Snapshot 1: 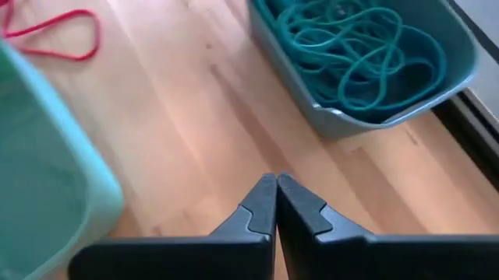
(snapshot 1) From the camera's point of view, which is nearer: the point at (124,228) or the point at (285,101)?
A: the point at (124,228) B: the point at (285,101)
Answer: A
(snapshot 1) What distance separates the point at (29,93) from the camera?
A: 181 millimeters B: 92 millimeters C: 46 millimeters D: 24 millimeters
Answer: A
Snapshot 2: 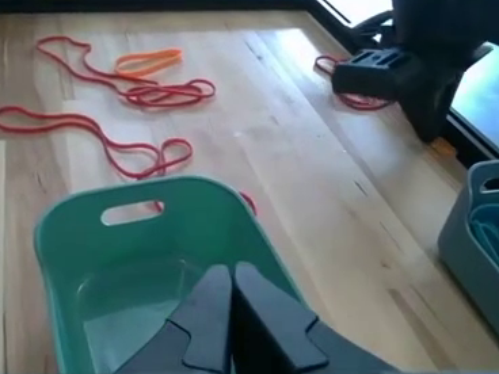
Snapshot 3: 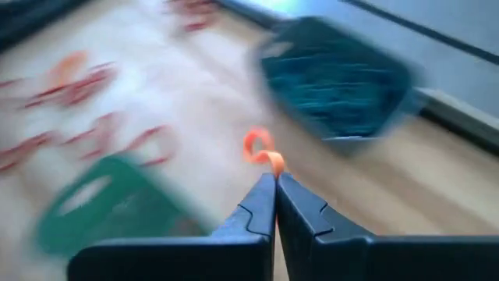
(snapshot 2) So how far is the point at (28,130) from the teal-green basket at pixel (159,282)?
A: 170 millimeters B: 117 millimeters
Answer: A
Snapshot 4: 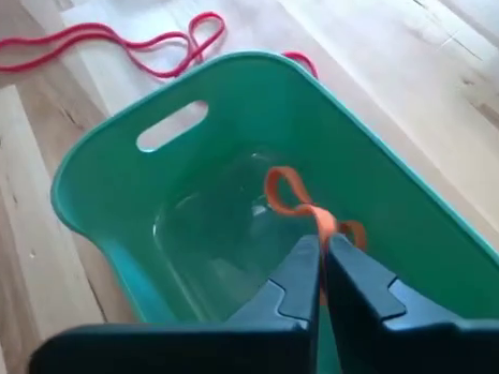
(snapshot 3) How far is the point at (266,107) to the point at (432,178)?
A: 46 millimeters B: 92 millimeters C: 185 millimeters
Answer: C
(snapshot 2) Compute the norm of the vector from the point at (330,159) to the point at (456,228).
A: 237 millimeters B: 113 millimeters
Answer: B
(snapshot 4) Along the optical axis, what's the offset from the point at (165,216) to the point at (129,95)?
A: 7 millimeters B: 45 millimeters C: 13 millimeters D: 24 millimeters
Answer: B
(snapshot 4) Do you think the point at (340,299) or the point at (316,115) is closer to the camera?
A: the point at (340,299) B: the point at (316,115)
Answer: A
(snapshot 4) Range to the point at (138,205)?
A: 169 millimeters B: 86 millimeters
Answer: A
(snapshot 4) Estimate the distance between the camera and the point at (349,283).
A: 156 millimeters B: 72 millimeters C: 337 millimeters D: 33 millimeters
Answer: B
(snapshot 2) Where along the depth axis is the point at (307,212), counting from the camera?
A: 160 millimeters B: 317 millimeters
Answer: B
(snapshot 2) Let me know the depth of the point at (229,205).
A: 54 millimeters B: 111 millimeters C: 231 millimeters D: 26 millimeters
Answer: C
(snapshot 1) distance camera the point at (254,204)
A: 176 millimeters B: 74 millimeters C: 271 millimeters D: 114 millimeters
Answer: B
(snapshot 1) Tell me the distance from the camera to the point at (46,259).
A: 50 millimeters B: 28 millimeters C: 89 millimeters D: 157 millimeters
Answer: D
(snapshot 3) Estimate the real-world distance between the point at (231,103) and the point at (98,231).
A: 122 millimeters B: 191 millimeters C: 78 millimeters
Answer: B
